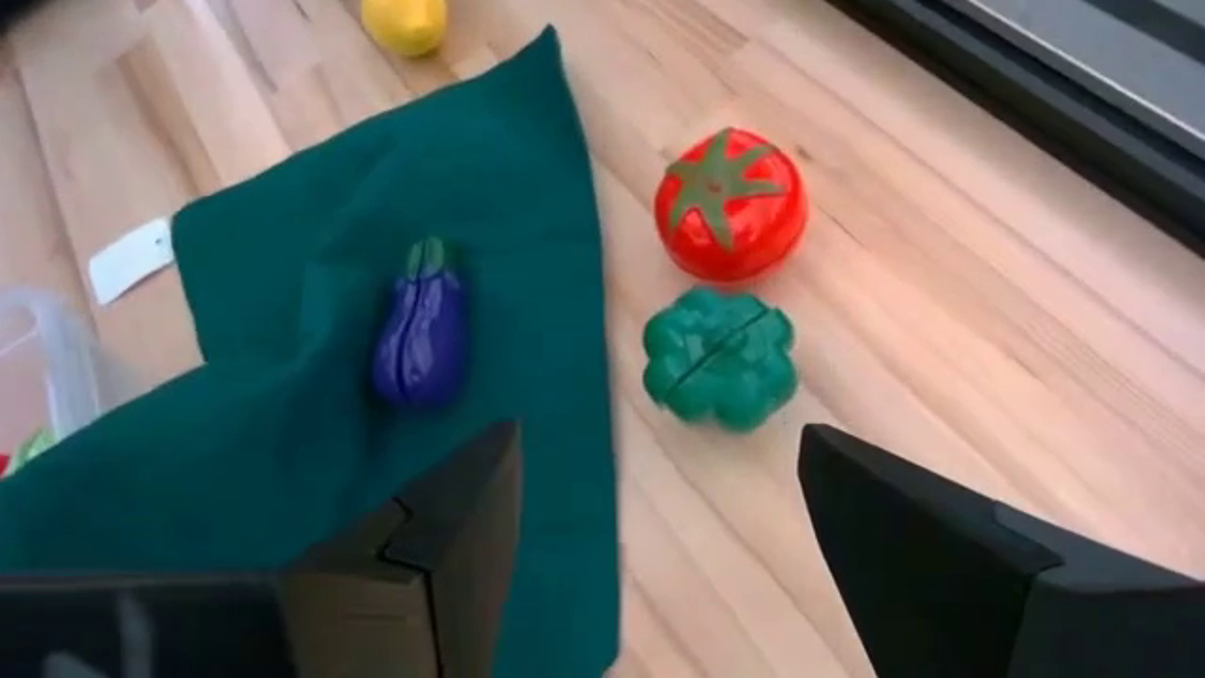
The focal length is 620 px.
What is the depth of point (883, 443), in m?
0.215
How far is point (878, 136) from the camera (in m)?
0.260
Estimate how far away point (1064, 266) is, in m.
0.223
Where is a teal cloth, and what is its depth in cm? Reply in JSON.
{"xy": [223, 471], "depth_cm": 19.5}
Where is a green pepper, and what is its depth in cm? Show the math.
Location: (718, 338)
Edges: (645, 347), (796, 371)
Size in pixels = √((796 - 645)² + (371 - 347)²) = 153 px
True size ≈ 4.7 cm
Depth = focal length · true size / size in pixels = 620 · 4.7 / 153 = 19.0 cm
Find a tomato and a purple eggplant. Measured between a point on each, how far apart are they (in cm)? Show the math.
Tomato: pixel (729, 208), depth ≈ 21.0 cm
Purple eggplant: pixel (420, 360), depth ≈ 23.1 cm
Difference across the image ≈ 12.4 cm
Depth difference = 23.1 - 21.0 = 2.1 cm
Distance = √(difference across the image² + depth difference²) = √(12.4² + 2.1²) = 12.6 cm
